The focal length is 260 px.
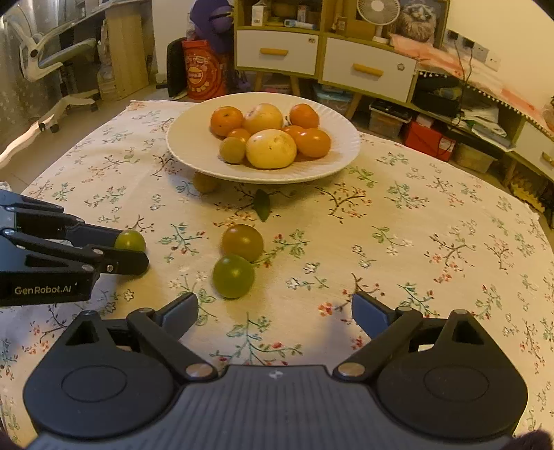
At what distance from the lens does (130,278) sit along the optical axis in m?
0.178

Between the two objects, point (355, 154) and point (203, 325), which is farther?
point (355, 154)

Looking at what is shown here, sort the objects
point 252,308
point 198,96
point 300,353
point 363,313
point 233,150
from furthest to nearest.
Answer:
point 198,96, point 233,150, point 252,308, point 300,353, point 363,313

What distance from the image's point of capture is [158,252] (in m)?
0.197

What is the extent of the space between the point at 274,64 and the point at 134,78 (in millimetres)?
1104

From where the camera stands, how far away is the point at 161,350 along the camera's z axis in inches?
2.37

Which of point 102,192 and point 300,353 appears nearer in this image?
point 300,353

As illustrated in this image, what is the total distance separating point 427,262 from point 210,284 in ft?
0.589

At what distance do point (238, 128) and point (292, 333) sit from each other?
8.78 inches

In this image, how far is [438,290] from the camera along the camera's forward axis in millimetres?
176

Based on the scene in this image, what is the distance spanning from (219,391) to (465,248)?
0.260m

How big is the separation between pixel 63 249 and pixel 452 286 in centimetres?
27.8

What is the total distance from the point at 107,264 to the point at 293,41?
1.055 meters

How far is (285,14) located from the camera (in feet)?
2.698

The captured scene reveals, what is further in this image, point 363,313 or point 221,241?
point 221,241

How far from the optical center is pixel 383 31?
0.774 metres

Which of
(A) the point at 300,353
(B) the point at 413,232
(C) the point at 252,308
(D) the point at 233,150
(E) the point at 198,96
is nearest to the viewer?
(A) the point at 300,353

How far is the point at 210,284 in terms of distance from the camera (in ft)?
0.594

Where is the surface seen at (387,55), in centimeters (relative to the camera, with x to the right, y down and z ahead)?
(42.2, -67.4, 72.2)

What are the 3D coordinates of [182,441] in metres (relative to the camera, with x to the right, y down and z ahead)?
(-0.017, 0.037, 0.033)

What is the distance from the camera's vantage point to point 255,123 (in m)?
0.264

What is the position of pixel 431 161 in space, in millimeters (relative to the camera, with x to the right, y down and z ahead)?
(225, -105, 309)

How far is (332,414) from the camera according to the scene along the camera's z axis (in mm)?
41
